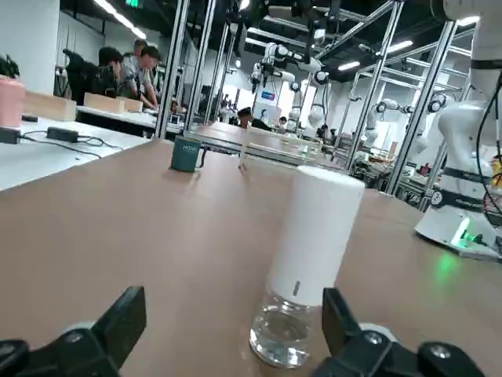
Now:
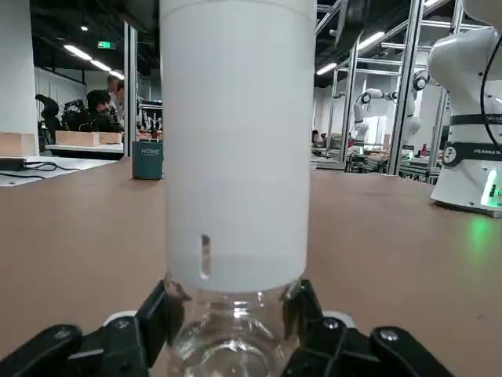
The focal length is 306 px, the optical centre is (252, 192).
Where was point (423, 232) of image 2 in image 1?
[399, 261]
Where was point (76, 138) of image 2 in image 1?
[103, 103]
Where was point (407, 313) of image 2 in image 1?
[372, 321]
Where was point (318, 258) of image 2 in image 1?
hidden
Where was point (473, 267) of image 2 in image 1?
[424, 296]
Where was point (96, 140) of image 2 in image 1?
[120, 107]
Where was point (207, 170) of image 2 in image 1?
[302, 257]
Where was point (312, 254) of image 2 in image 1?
hidden
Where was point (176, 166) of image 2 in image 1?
[287, 250]
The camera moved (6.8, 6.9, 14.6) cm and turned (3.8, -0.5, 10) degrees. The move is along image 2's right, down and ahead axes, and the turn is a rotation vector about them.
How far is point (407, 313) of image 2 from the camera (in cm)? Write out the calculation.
In image 1: (372, 321)
Lens distortion: small
Without the rotation = (372, 321) rotated by (-3.8, 0.5, -10) degrees = (402, 322)
Shift in y = 322 - 313 = 9 px, too small to triangulate
Estimated depth ≈ 24.0 cm
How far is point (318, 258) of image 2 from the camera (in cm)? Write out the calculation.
In image 1: hidden, so can't triangulate
Estimated depth ≈ 34.6 cm
